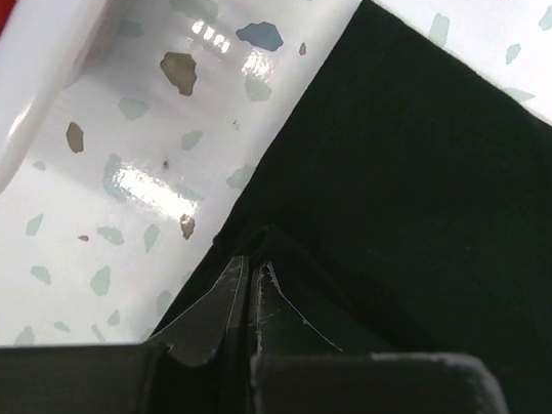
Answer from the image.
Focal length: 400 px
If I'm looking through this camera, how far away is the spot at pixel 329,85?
About 17.3 centimetres.
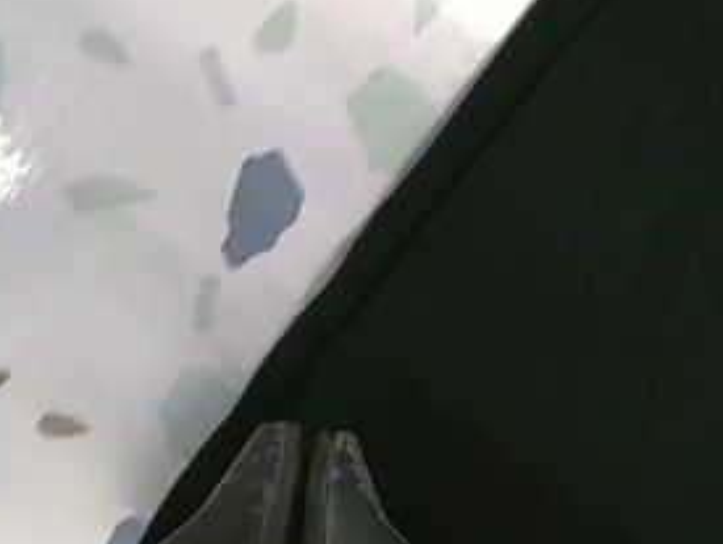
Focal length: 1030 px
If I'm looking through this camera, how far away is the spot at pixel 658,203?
About 18.8 centimetres.
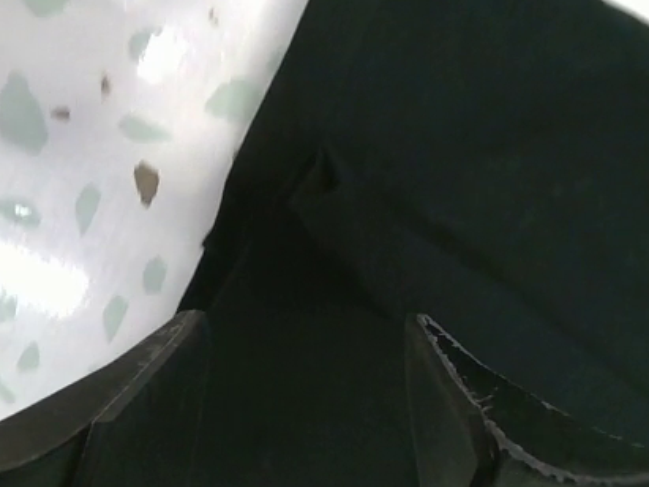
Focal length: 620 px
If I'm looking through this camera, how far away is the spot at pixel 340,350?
About 20.7 centimetres.
